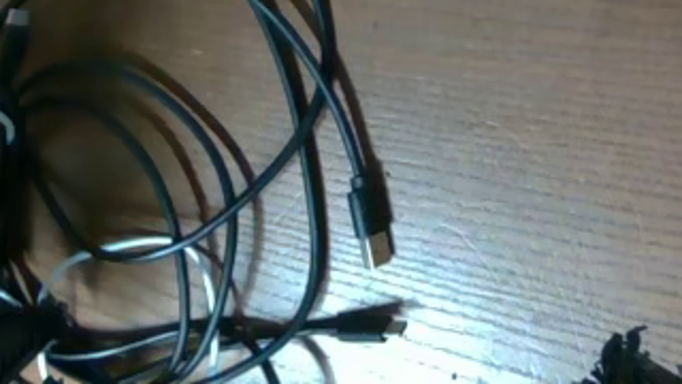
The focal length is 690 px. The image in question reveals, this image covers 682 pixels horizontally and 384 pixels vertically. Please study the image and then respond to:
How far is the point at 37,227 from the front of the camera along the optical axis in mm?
323

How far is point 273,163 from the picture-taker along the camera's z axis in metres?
0.269

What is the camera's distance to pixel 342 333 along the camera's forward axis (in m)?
0.279

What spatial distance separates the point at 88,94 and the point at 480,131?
6.71 inches

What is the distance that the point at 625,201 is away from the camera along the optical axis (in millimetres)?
240

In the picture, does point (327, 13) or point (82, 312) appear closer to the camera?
point (327, 13)

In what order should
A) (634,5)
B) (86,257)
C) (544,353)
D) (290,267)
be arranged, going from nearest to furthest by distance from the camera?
(634,5) → (544,353) → (290,267) → (86,257)

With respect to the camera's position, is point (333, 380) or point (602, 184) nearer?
point (602, 184)

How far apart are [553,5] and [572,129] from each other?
4.3 centimetres

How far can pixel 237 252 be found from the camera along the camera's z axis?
0.290m

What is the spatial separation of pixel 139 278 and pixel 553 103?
0.624ft

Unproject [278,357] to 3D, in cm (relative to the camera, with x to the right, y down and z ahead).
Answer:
(-2.7, 7.0, 29.3)

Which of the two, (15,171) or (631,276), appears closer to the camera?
(631,276)

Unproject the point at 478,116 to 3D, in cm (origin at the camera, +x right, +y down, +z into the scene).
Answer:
(4.9, -2.7, 25.0)

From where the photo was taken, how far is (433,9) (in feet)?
0.816

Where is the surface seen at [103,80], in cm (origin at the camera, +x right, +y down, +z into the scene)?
(-10.4, -4.9, 29.7)

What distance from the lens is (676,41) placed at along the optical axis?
0.227m

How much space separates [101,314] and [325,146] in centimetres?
13.8

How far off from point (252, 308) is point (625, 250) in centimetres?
14.8

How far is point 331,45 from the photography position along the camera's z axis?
262mm

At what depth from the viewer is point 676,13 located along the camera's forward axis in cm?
22.5

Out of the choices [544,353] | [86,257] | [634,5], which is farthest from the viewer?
[86,257]

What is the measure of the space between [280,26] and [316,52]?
0.017 m
